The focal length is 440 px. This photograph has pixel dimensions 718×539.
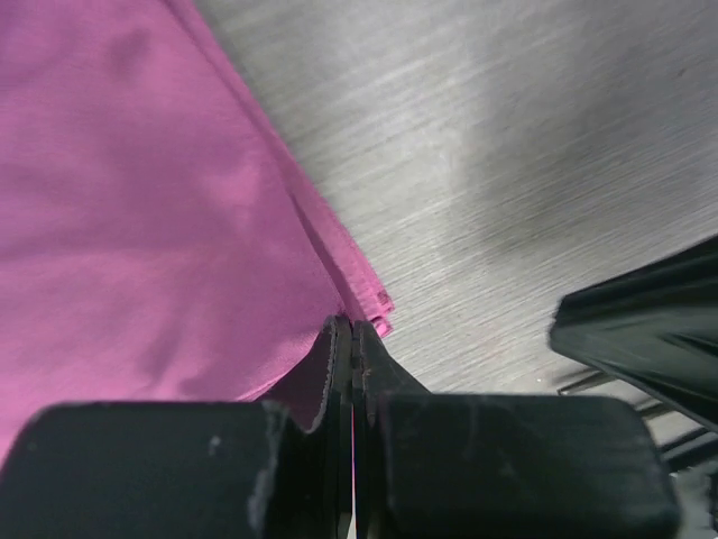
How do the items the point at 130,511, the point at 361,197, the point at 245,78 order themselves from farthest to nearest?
the point at 361,197 → the point at 245,78 → the point at 130,511

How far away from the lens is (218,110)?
146 millimetres

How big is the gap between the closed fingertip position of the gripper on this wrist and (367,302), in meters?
0.044

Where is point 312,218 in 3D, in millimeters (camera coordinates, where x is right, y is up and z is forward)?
(-19, 21, 172)

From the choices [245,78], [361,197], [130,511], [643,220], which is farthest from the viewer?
[643,220]

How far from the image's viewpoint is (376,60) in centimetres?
15.3

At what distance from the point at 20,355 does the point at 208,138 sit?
11.4 centimetres

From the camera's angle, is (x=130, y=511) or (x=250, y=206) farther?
(x=250, y=206)

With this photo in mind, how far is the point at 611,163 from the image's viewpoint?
7.51 inches

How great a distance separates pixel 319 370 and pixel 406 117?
0.107 metres

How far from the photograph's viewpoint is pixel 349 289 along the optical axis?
18.9 cm

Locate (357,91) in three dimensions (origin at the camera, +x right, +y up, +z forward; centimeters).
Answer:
(-0.1, 6.4, 15.6)

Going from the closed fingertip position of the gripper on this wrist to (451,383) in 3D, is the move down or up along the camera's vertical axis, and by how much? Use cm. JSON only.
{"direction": "down", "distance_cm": 4.0}

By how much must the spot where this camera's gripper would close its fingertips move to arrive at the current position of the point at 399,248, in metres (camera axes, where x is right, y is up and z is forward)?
(0.020, 0.028, 0.038)

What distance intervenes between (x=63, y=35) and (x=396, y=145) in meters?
0.111

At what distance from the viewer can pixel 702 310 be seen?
0.122 meters

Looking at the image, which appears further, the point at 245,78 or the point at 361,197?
the point at 361,197

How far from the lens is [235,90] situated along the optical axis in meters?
0.145

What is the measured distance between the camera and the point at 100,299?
0.549 feet

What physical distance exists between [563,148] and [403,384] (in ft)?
0.468

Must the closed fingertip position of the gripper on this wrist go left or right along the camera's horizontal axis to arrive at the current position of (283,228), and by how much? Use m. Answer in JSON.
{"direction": "left", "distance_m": 0.027}

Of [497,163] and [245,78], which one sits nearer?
[245,78]

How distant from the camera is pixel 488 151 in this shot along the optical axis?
6.95 inches

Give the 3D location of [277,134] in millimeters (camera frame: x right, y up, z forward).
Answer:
(-29, 49, 157)

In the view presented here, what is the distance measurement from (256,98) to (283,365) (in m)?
0.112

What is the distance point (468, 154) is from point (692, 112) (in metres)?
0.104

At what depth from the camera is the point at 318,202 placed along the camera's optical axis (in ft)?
0.556
